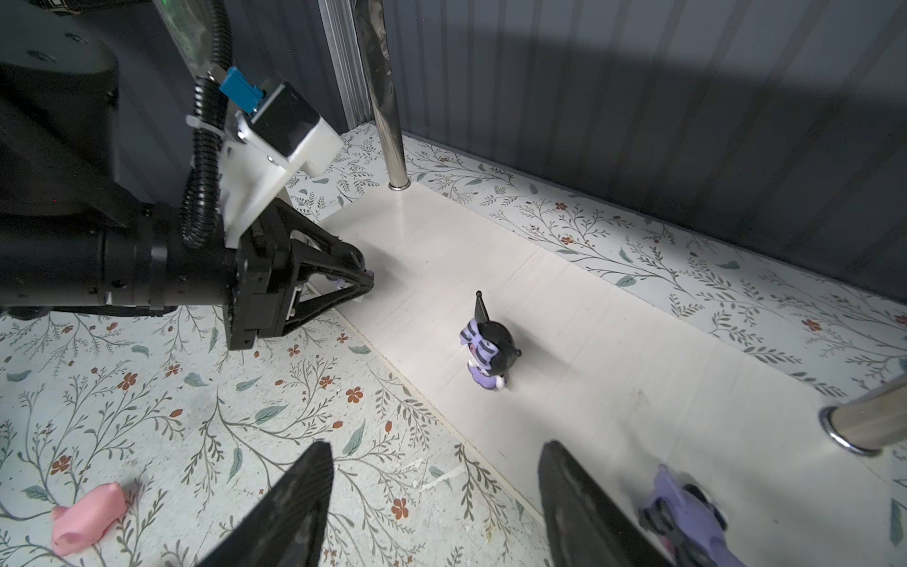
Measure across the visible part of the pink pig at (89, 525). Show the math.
Real size ≈ 3.4 cm
Endpoints: (78, 500), (97, 541)
Apparent size = √((97 - 78)² + (541 - 500)²) = 45 px
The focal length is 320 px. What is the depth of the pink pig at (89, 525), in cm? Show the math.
Depth = focal length × real size / apparent size = 320 × 3.4 / 45 = 24.2 cm
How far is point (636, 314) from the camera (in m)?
0.28
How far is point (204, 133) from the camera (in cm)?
16.0
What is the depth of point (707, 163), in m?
0.41
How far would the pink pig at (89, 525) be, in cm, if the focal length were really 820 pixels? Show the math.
Depth = focal length × real size / apparent size = 820 × 3.4 / 45 = 62.0 cm
